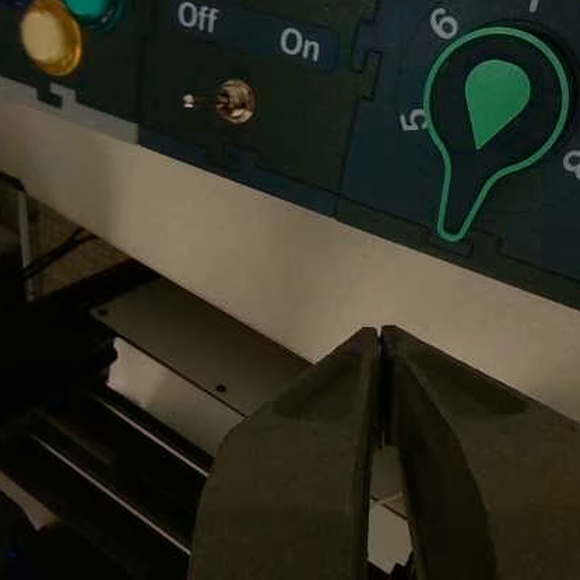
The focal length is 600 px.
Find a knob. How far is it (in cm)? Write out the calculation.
Position in the image: (495, 106)
Endpoints: (429, 72), (525, 168)
Size in the image = √((525 - 429)² + (168 - 72)²) = 136 px
Real size ≈ 3.9 cm
Depth = focal length · real size / size in the image = 600 · 3.9 / 136 = 17.2 cm
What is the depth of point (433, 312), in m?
0.317
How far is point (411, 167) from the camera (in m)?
0.207
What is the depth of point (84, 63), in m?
0.259
